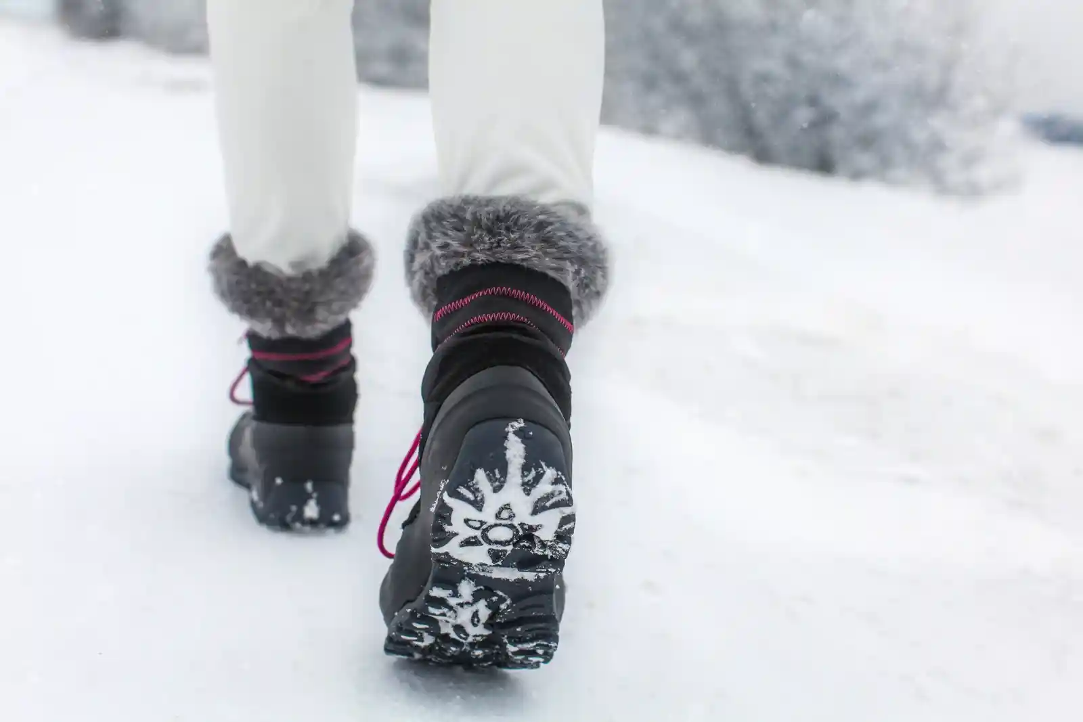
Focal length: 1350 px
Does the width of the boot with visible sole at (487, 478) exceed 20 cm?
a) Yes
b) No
b
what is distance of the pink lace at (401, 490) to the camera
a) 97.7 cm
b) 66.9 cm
a
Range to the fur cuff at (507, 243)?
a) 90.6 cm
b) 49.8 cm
a
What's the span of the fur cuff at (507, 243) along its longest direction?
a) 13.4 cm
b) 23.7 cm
a
